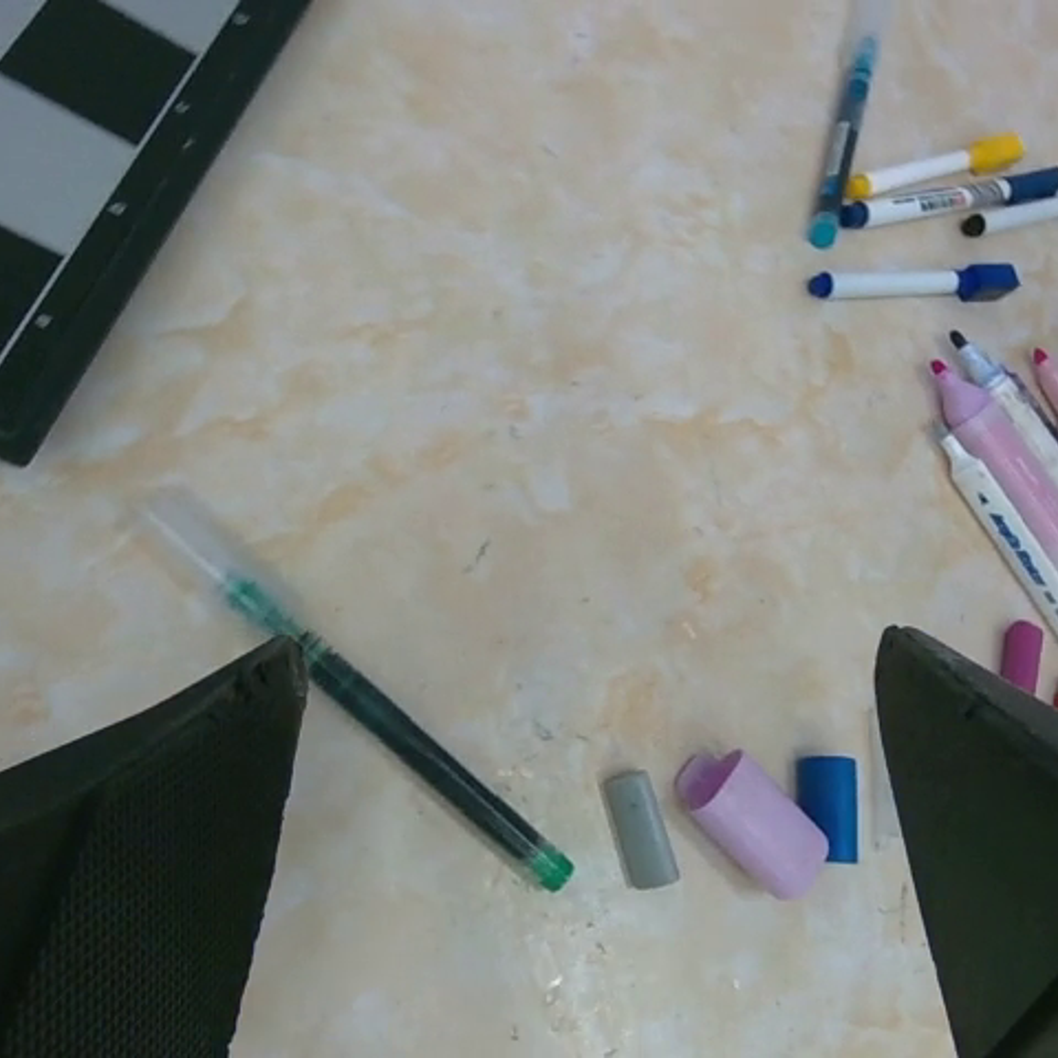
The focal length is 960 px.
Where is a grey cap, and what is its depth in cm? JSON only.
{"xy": [638, 821], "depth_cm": 26.0}
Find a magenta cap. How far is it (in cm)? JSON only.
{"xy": [741, 805], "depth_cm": 26.4}
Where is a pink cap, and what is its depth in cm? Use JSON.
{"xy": [1026, 655], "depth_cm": 34.0}
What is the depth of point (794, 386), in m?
0.340
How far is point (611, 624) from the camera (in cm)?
28.2
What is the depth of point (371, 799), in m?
0.239
